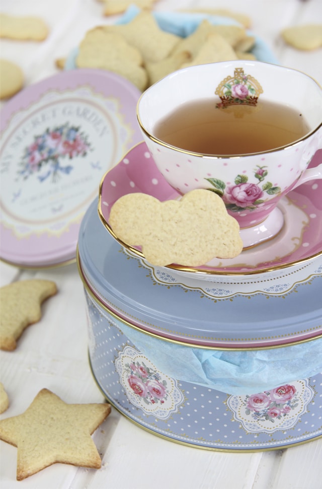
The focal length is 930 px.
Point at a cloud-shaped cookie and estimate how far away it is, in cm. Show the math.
Pixel: (177, 228)
Edges: (109, 219), (239, 236)
Size in the image = sqrt((239 - 109)^2 + (236 - 219)^2) = 131 px
Actual size: about 6.7 cm
Depth = focal length * actual size / size in the image = 930 * 6.7 / 131 = 47.6 cm
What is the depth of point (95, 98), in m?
0.723
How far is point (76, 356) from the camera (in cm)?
61.4
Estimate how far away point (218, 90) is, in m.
0.527
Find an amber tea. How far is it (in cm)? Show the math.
Pixel: (231, 128)
Edges: (154, 131), (308, 126)
Size in the image = sqrt((308 - 154)^2 + (131 - 126)^2) = 154 px
Actual size: about 8.5 cm
Depth = focal length * actual size / size in the image = 930 * 8.5 / 154 = 51.3 cm
